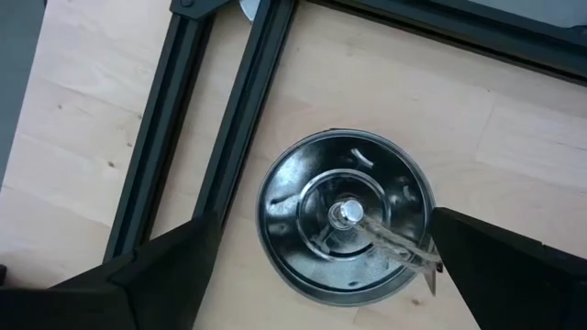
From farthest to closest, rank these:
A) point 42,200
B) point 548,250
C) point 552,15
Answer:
point 42,200 → point 552,15 → point 548,250

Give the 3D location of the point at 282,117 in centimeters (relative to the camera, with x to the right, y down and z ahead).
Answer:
(-0.9, -3.7, 21.5)

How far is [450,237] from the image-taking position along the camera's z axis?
0.09m

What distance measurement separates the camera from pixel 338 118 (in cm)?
21.0

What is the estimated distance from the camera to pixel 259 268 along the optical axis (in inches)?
8.96

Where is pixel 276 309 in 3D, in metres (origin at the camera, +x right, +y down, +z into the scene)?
(-0.015, 0.109, 0.229)

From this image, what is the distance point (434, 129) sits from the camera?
7.95 inches

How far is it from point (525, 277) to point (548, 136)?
0.17m

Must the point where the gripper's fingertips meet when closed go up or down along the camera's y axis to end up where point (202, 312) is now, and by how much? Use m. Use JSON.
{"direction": "down", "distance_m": 0.096}

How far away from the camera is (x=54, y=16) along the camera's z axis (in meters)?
0.23

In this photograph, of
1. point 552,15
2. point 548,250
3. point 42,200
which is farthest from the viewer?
point 42,200

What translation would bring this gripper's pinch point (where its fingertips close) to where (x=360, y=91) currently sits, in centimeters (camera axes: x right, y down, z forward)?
(3.5, -7.3, 9.7)

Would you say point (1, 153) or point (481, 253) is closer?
point (481, 253)

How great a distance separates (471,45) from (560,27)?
0.145 feet

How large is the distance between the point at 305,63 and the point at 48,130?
8.47 inches

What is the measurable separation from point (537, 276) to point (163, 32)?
0.814ft

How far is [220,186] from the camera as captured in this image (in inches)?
8.18

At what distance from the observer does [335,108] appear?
0.21 metres

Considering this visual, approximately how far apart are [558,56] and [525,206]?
96 millimetres

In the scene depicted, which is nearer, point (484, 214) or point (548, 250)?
point (548, 250)

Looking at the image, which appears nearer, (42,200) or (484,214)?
(484,214)

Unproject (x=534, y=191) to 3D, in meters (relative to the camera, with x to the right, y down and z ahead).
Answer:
(0.160, 0.015, 0.197)

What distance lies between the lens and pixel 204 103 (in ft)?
0.73

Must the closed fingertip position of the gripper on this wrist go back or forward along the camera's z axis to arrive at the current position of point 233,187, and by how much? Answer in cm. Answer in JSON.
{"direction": "forward", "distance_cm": 10.2}

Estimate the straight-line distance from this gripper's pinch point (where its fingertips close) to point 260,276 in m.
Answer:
0.14

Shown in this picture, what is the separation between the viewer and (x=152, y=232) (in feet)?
0.76

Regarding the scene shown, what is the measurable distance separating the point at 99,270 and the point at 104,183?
0.20 metres
